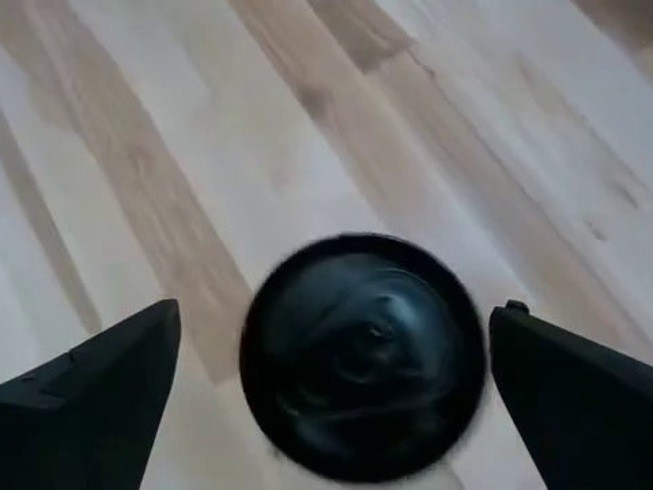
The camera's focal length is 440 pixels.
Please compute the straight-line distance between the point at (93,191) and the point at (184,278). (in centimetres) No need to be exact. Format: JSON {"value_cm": 9}
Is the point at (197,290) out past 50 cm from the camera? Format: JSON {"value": false}
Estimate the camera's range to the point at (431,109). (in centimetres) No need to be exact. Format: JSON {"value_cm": 27}
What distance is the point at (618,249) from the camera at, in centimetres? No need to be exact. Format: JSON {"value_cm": 24}
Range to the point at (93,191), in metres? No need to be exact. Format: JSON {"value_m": 0.28}
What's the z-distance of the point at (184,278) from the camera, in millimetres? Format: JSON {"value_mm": 263}
